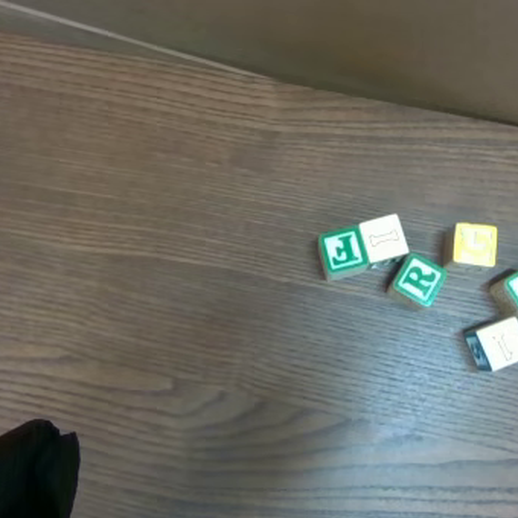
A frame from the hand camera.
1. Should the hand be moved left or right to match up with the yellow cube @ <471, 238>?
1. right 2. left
1
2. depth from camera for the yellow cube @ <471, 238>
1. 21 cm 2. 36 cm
2
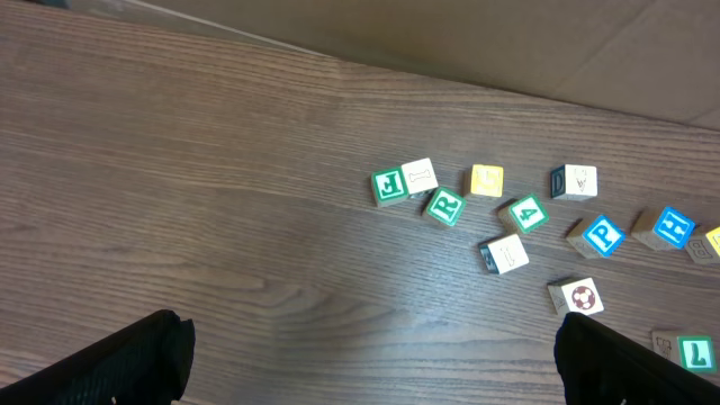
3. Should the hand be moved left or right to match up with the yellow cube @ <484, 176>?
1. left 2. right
2
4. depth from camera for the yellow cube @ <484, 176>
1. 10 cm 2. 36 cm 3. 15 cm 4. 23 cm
2
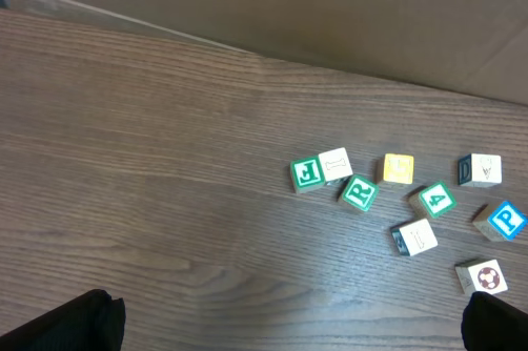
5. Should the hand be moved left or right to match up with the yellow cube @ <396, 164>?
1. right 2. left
1
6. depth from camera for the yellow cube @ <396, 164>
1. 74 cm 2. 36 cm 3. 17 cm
2
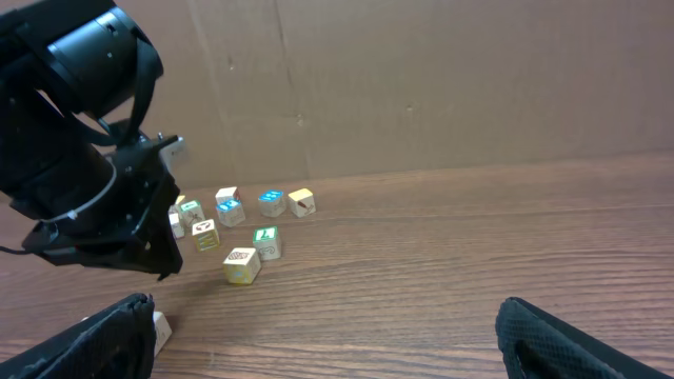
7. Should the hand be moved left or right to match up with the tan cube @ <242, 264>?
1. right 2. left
2
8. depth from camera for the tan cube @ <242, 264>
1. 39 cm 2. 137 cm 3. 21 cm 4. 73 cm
1
